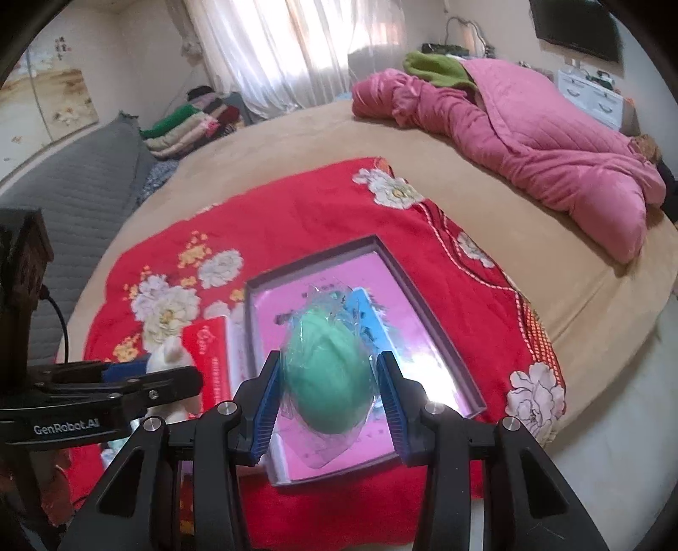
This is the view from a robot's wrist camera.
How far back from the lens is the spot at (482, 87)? 56.0 cm.
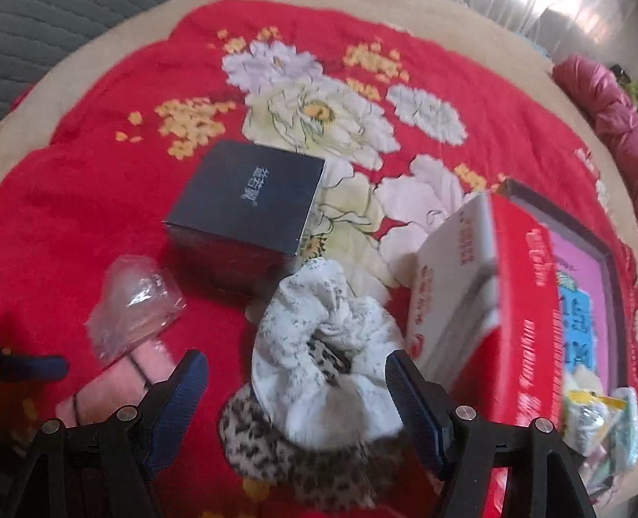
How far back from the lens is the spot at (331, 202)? 22.9 cm.
